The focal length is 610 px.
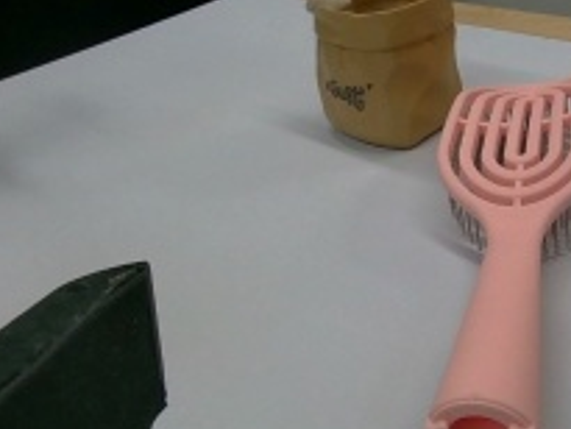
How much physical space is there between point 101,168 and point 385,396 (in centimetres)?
26.9

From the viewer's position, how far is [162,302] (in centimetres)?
27.5

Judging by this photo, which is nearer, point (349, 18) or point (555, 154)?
point (555, 154)

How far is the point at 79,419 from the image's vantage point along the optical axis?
76mm

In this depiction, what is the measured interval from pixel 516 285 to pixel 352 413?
0.07m

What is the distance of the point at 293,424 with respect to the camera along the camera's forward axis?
7.87 inches

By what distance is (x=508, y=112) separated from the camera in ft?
0.90

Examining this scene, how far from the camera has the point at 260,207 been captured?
32.1 cm

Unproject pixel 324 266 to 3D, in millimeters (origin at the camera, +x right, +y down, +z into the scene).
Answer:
(18, 23, 266)

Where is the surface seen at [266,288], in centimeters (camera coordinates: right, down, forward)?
(-0.7, 3.2, 26.5)

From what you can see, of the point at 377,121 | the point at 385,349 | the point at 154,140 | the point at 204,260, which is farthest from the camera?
the point at 154,140

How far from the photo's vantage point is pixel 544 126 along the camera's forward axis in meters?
0.25

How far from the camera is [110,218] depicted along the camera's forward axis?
351mm

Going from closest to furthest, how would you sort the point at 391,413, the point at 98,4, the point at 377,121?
the point at 391,413, the point at 377,121, the point at 98,4

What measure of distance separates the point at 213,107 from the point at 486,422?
33.7 centimetres

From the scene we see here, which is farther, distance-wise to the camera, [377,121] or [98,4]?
[98,4]

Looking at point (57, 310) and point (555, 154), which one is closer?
point (57, 310)

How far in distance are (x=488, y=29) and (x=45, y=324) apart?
1.499 ft

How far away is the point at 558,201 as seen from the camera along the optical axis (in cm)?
21.7

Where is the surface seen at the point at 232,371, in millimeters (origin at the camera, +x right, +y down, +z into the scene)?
(-19, 58, 228)

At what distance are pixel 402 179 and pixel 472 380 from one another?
0.17m

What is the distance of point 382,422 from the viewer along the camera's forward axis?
7.51 inches

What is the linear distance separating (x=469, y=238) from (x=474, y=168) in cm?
3.0
